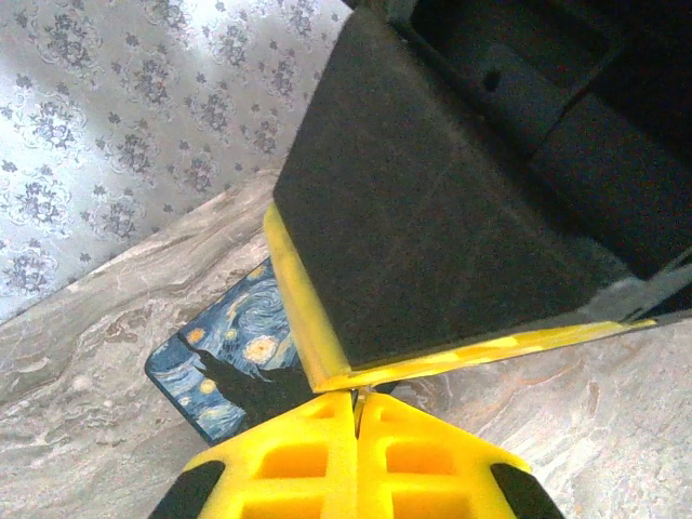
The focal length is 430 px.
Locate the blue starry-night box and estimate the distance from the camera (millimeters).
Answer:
(233, 361), 281 millimeters

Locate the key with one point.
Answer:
(368, 395)

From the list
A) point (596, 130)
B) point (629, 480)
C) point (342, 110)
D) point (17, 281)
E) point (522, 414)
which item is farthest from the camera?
point (17, 281)

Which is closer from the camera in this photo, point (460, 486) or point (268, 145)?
point (460, 486)

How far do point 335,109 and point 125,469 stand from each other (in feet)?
1.18

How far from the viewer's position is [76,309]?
473mm

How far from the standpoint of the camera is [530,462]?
0.890ft

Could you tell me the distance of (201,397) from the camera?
266 millimetres

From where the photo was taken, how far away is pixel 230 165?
606 millimetres

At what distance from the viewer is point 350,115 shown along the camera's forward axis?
60 mm

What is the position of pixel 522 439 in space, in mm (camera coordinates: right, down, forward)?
(115, 120, 282)

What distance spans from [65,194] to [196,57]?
0.23 m

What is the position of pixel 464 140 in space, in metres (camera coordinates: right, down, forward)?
(0.012, -0.013, 0.046)

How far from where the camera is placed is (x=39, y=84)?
43.3cm

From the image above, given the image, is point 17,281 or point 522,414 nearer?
point 522,414

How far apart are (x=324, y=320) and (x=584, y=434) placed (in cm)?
28.6

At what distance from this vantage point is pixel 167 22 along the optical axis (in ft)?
1.60

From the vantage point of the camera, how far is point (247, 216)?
544 mm

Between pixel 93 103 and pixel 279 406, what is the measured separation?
420 mm
